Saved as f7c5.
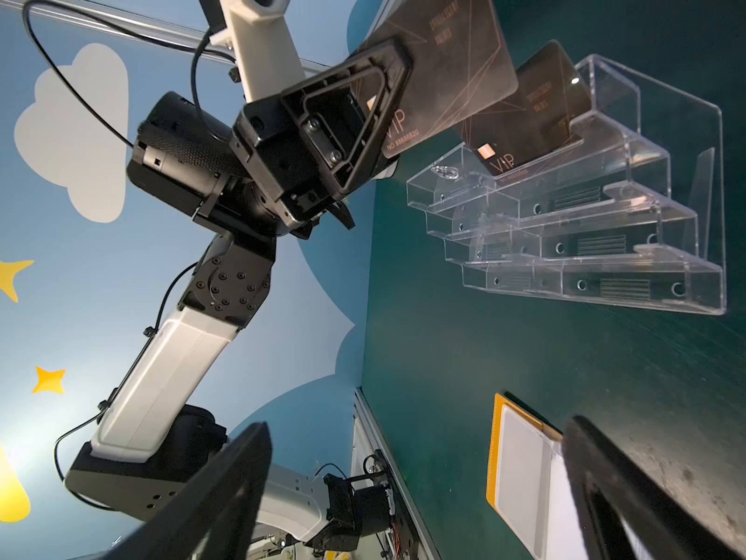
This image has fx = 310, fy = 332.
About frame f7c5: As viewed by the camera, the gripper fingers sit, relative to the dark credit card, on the left.
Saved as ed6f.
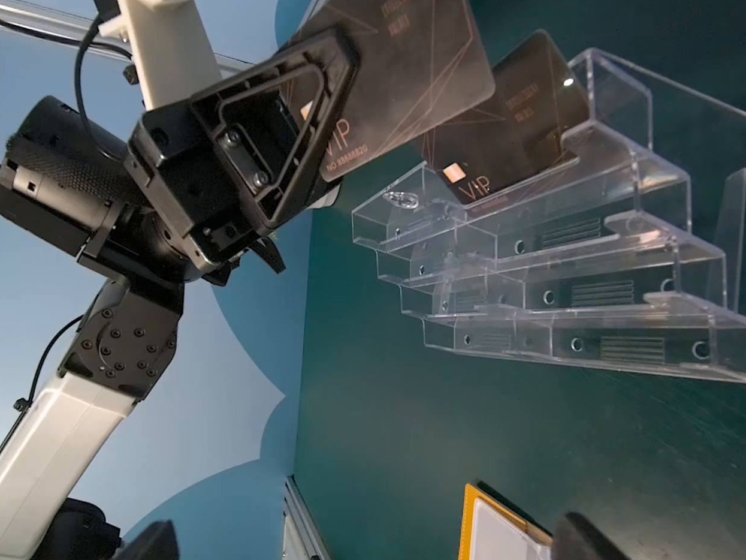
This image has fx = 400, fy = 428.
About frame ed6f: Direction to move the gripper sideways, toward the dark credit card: right.
